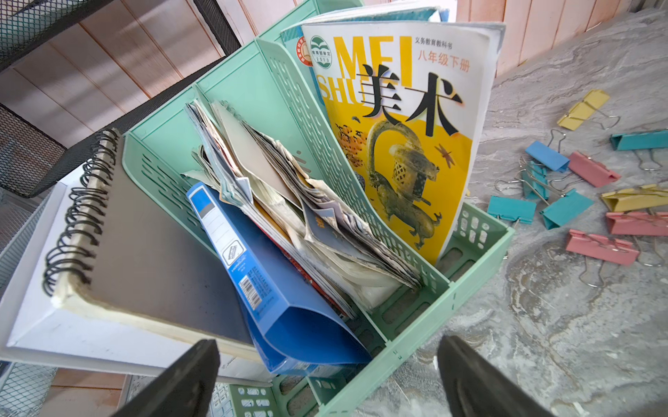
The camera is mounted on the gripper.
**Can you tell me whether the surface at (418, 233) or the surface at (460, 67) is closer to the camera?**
surface at (460, 67)

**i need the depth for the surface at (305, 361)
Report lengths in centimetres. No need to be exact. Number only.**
16

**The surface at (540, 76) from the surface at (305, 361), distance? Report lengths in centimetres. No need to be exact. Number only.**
59

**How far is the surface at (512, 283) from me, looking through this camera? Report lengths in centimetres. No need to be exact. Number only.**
28

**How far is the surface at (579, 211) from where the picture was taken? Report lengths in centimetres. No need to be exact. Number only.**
28

